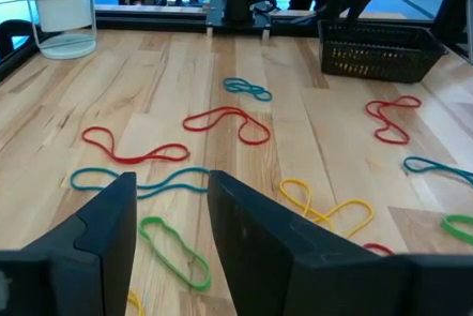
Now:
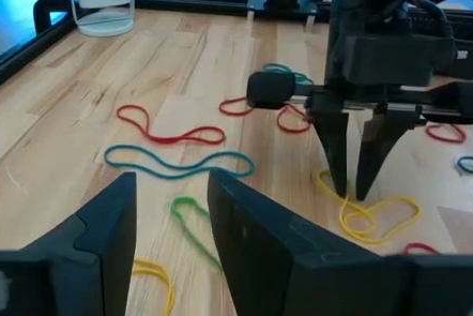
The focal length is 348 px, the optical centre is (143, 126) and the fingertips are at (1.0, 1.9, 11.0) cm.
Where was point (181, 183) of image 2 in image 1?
[148, 203]
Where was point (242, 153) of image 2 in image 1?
[206, 168]
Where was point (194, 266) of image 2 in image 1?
[163, 285]
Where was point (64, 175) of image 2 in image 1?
[30, 203]
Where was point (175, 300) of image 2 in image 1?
out of view
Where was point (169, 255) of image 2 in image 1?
[138, 276]
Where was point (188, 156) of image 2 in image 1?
[154, 175]
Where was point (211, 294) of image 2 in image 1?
[181, 311]
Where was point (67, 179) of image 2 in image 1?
[34, 207]
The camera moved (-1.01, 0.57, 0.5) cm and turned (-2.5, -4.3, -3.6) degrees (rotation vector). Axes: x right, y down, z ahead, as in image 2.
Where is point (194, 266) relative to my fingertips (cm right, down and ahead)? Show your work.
Match in image 1: (163, 285)
Lens distortion: small
Corrected for the turn = (163, 285) rotated by (2.5, 4.3, 3.6) degrees = (179, 270)
Disparity in x = 179 − 194 = -15 px
Pixels from centre = 179 − 143 = 36 px
Depth = (focal length × move right − pixels from centre × move ahead) / disparity = (348 × (-1.01) − 36 × 0.5) / (-15) = (-351.48 − 18) / (-15) = -369.48 / (-15) = 24.6 cm
Right of the camera = (x − centre x) × depth / focal length = (194 − 143) × 24.6 / 348 = 3.6 cm
Down from the camera = (y − centre y) × depth / focal length = (266 − 126) × 24.6 / 348 = 9.9 cm
From the fingertips = (right, down, depth) − fingertips = (3.6, 9.9, 24.6) − (1.0, 1.9, 11.0) = (2.6, 8.0, 13.6) cm
If I closed now, would that point be between the fingertips? no
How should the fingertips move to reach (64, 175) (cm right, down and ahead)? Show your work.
Match in image 1: (30, 203)
Lens distortion: small
Corrected for the turn = (30, 203) rotated by (2.5, 4.3, 3.6) degrees = (55, 180)
Disparity in x = 55 − 64 = -9 px, too small to triangulate
Depth by eye ≈ 33.0 cm
Right of the camera = (x − centre x) × depth / focal length = (64 − 143) × 33.0 / 348 = -7.5 cm
Down from the camera = (y − centre y) × depth / focal length = (175 − 126) × 33.0 / 348 = 4.6 cm
From the fingertips = (right, down, depth) − fingertips = (-7.5, 4.6, 33.0) − (1.0, 1.9, 11.0) = (-8.5, 2.7, 22.0) cm
If I closed now, would that point be between the fingertips? no
